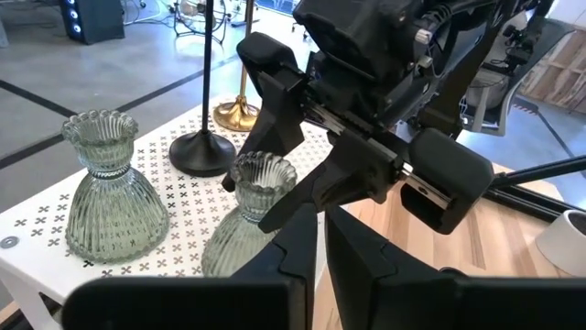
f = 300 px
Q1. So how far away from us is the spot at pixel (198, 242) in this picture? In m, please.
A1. 0.243 m, roughly.

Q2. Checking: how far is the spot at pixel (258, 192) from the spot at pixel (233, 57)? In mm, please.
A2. About 3525 mm, straight-line.

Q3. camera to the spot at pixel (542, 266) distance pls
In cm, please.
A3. Maybe 52.4 cm.

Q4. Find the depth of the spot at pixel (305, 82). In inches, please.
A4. Looks like 7.9 in.

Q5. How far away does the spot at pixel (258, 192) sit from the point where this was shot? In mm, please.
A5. Its depth is about 163 mm.

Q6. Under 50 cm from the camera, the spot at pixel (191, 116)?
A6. Yep.

